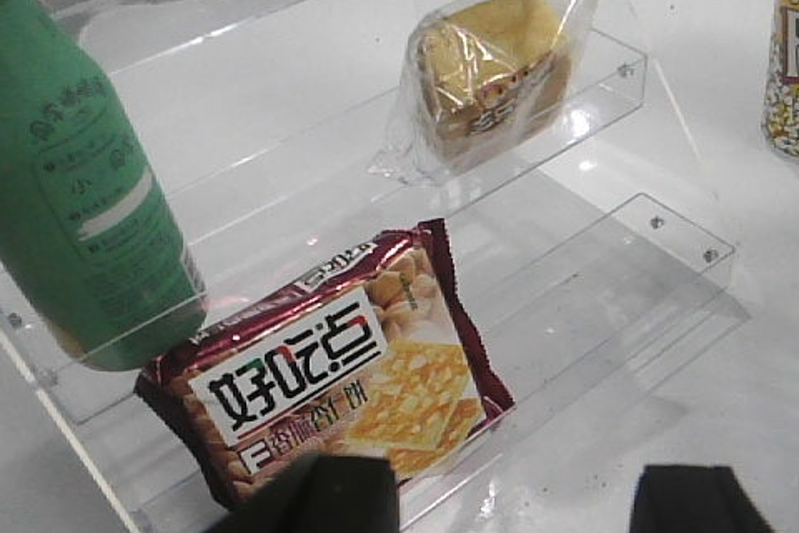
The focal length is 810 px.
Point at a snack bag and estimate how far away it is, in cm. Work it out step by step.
Location: (490, 60)
Endpoints: (410, 40), (564, 93)
Span in the image = √((564 − 410)² + (93 − 40)²) = 163 px
Real span ≈ 8.1 cm
Depth = focal length × real span / span in the image = 810 × 8.1 / 163 = 40.3 cm
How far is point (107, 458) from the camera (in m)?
0.45
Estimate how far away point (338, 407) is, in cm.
35.6
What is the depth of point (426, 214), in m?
0.40
